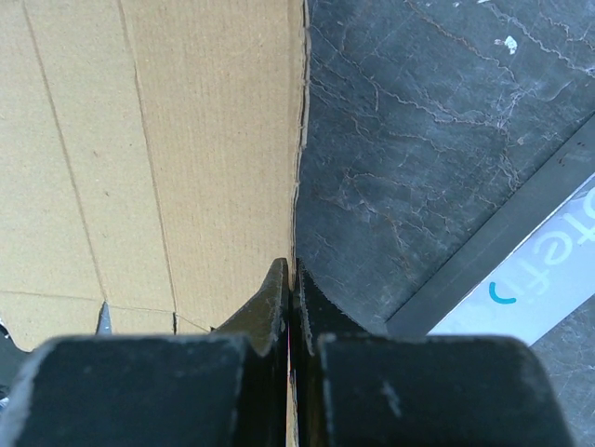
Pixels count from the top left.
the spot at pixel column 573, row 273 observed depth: 16.1 centimetres.
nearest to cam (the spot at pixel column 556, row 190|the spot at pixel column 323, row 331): The spot at pixel column 323, row 331.
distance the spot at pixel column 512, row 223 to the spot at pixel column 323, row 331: 14.0 centimetres.
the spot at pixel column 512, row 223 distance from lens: 17.5 centimetres.
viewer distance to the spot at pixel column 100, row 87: 17.3 centimetres.
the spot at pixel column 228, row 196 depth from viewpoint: 18.7 centimetres.
